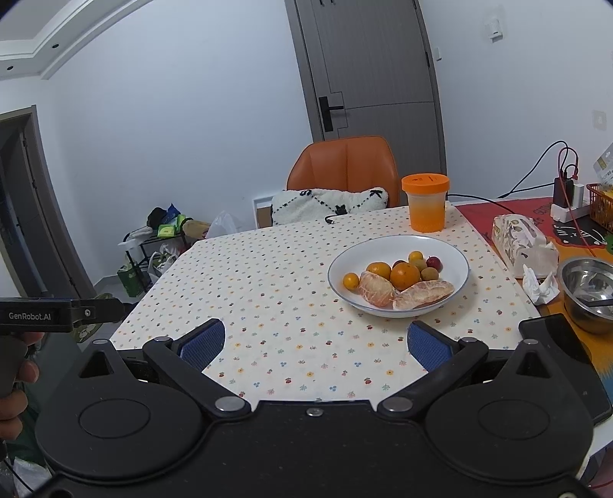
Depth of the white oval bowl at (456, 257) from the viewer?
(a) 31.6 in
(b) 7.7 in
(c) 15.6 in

(c) 15.6 in

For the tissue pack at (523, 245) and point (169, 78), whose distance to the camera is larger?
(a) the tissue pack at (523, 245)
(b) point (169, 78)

(b) point (169, 78)

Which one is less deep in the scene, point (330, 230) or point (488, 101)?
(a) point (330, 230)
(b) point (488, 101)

(a) point (330, 230)

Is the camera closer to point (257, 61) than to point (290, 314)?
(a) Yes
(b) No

(b) No

